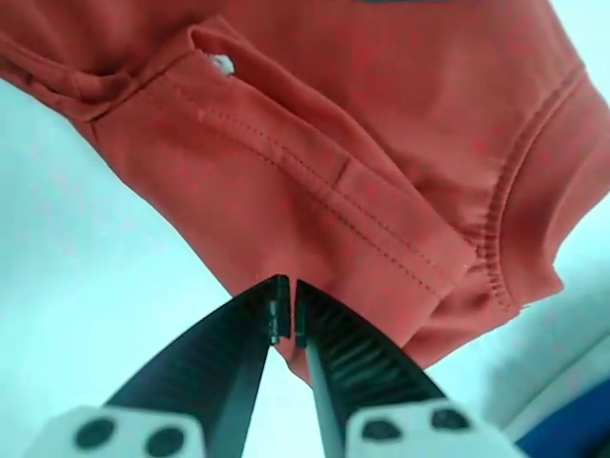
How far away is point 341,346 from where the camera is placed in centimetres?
9.9

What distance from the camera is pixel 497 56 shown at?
0.448 ft

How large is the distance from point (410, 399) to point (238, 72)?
0.106m

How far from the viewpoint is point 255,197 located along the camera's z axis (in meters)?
0.143

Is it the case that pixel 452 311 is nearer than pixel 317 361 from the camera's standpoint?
No

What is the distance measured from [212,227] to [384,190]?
0.059 meters

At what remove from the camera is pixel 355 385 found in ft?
0.288

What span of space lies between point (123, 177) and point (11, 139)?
0.124 ft

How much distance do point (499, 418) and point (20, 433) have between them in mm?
201

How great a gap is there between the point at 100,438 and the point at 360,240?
0.094 metres

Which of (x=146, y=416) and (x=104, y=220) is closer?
(x=146, y=416)

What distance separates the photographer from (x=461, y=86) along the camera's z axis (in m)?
0.139

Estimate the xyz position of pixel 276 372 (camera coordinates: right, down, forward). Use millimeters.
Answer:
(-15, 57, 173)

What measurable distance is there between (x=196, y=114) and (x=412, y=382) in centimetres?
10.0

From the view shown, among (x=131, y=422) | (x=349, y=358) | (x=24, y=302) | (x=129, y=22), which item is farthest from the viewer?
(x=24, y=302)

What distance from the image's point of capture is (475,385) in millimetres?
180

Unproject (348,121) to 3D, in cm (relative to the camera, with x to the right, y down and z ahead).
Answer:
(1.1, -3.5, 13.9)

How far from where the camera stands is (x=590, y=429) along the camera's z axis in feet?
0.501

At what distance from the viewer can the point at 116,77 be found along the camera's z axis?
133 mm

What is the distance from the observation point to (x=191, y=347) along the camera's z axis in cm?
9.8

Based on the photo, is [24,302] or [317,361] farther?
[24,302]

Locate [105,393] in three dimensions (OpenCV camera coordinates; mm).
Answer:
(-83, 65, 171)

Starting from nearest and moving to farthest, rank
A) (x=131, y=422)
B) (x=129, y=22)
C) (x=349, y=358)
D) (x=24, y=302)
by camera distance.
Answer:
(x=131, y=422) → (x=349, y=358) → (x=129, y=22) → (x=24, y=302)
